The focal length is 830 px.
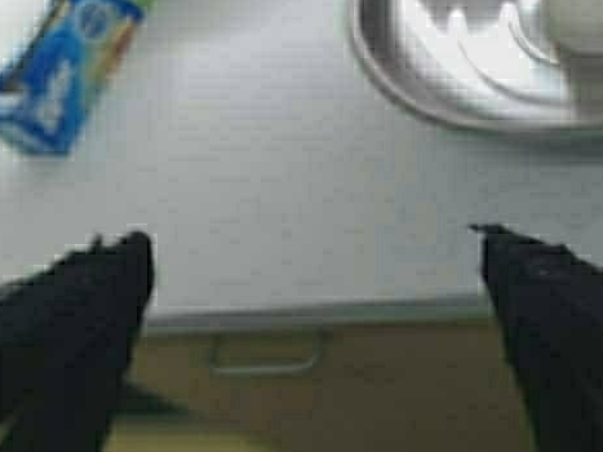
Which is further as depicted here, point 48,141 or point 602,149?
point 48,141

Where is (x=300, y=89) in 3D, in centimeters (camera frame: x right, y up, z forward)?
(-0.1, 9.6, 58.5)

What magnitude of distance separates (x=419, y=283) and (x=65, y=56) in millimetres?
375

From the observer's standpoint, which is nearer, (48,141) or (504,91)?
(504,91)

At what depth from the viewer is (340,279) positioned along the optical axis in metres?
0.489

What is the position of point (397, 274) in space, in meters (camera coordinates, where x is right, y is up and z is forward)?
(0.054, -0.028, 0.470)

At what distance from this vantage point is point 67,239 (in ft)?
2.071

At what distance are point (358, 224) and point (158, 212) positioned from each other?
16.5cm

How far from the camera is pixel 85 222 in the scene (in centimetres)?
63.0

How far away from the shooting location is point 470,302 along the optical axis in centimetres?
44.6

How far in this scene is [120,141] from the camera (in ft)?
2.155

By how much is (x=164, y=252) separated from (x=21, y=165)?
0.208 meters

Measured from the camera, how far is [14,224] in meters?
0.672

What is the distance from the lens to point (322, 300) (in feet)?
1.604

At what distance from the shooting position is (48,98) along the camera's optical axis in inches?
26.32

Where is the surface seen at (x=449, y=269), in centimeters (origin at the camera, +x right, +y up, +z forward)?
(8.2, -2.4, 45.5)

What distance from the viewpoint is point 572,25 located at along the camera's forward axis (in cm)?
46.9

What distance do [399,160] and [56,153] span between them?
12.30 inches

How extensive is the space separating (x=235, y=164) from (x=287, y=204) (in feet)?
0.205

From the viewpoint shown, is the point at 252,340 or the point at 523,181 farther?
the point at 252,340

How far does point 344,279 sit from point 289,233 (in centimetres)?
5.7
